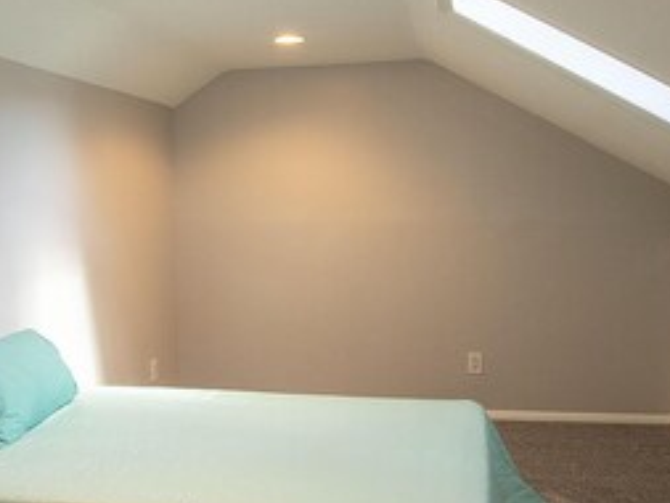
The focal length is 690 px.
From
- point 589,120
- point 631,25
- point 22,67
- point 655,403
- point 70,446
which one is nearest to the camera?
point 631,25

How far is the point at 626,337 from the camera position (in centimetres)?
405

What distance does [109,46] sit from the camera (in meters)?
3.19

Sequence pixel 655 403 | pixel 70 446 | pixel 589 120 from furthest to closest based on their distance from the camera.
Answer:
pixel 655 403
pixel 589 120
pixel 70 446

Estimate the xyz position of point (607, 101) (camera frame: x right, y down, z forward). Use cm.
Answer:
(113, -63, 288)

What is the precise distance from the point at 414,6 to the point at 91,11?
138 centimetres

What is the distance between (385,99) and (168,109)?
1.38 m

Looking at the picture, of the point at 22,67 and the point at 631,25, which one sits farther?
the point at 22,67

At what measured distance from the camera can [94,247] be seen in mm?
3492

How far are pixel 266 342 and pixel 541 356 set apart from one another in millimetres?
1667

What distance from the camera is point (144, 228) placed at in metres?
4.03

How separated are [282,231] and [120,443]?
7.05 feet

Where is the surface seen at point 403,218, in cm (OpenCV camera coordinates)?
(41, -22, 419)

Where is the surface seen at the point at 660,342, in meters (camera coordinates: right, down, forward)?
(1.83, 0.50, 4.02)

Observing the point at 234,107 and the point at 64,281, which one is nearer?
the point at 64,281

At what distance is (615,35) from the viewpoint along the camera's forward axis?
2.00m

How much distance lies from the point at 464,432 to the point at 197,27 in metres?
2.18

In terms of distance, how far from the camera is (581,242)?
403 cm

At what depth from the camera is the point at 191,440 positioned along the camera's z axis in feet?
7.81

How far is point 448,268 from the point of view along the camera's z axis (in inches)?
165

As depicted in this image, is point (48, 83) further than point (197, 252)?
No

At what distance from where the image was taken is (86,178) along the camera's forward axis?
340 cm

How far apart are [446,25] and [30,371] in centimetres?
222
